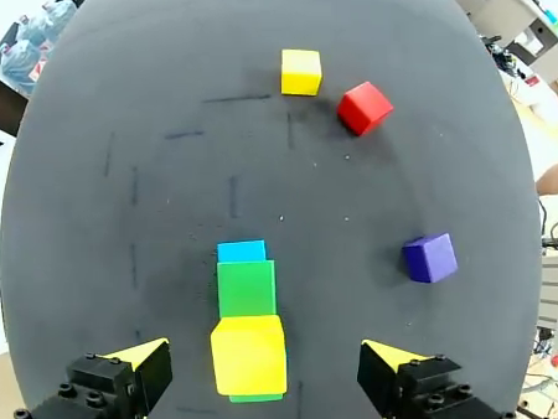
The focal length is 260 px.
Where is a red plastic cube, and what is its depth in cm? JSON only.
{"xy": [363, 109], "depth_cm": 16.5}
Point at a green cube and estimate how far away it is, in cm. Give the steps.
Location: (247, 283)
Edges: (218, 290), (274, 287)
Apparent size = sqrt((274 - 218)^2 + (290 - 287)^2) = 56 px
True size ≈ 2.9 cm
Depth = focal length * true size / apparent size = 260 * 2.9 / 56 = 13.5 cm
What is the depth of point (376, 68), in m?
0.200
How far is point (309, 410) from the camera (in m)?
0.186
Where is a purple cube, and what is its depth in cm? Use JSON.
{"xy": [429, 255], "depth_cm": 16.1}
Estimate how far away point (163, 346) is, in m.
0.097
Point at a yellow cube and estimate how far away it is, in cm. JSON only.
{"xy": [303, 74], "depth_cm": 16.9}
